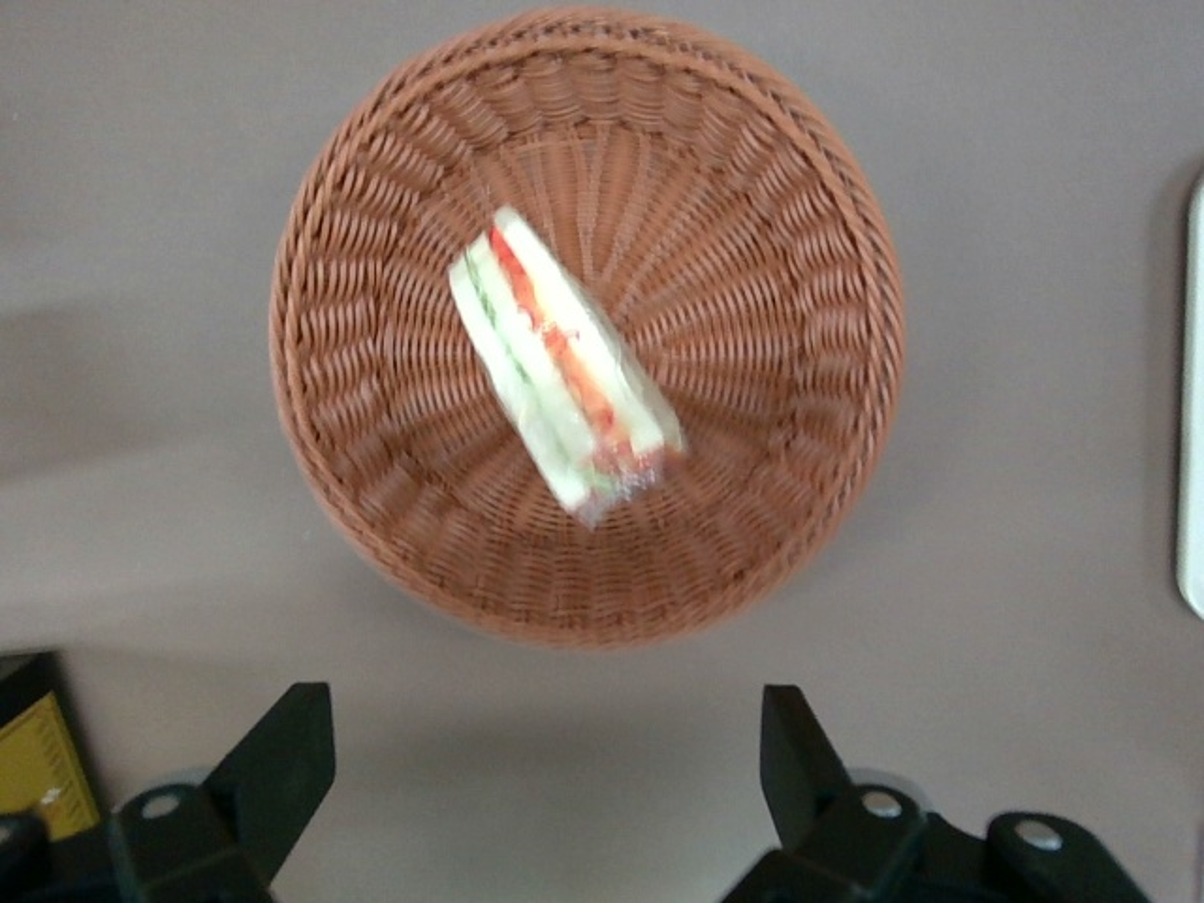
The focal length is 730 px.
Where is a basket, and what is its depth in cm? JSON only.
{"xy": [680, 177], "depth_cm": 35.7}
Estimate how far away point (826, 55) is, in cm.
35.3
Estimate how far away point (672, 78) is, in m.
0.313
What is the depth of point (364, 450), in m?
0.373
